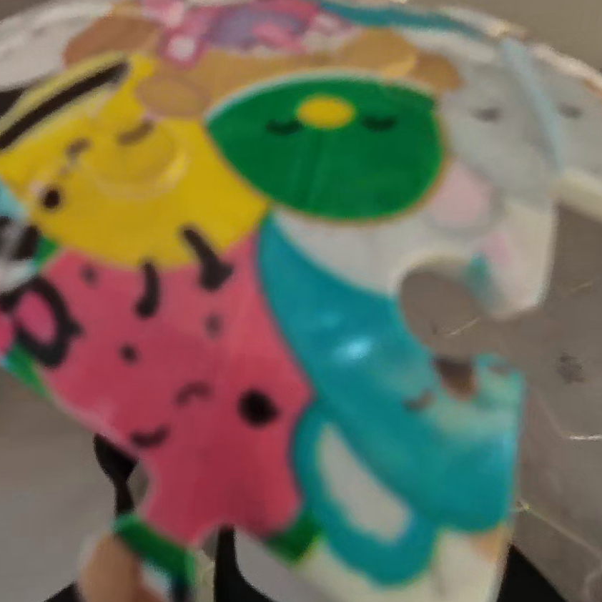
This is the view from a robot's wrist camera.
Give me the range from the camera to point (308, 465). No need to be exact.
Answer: Approximately 0.03 m
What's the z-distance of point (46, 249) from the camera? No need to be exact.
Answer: Approximately 0.03 m
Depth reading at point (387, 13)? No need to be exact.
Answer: Approximately 0.04 m
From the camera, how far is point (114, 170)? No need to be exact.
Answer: Approximately 0.04 m
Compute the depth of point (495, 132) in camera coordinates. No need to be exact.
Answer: Approximately 0.05 m
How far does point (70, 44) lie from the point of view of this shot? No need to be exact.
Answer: Approximately 0.05 m
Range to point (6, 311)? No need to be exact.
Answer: Approximately 0.03 m
